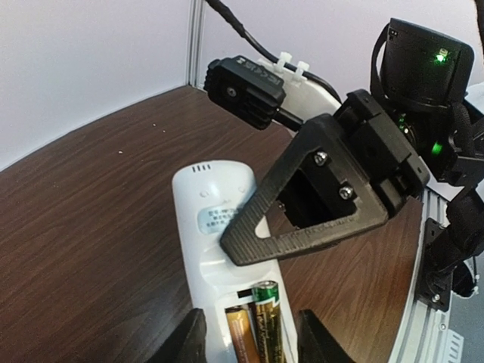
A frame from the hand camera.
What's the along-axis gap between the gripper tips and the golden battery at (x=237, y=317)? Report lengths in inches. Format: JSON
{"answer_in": 0.2}
